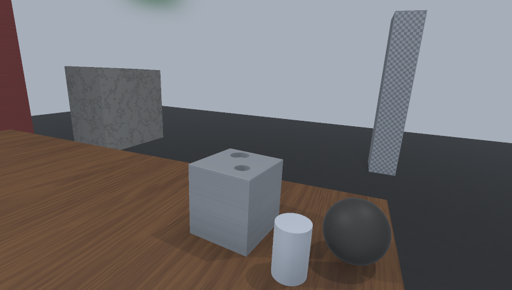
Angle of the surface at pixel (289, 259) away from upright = 0 degrees
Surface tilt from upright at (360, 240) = 15 degrees
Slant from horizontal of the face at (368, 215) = 34 degrees
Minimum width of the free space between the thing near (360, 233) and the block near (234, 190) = 2 inches
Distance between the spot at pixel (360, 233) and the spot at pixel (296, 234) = 2 inches
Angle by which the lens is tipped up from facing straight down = 75 degrees
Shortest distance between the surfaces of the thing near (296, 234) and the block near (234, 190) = 1 inch
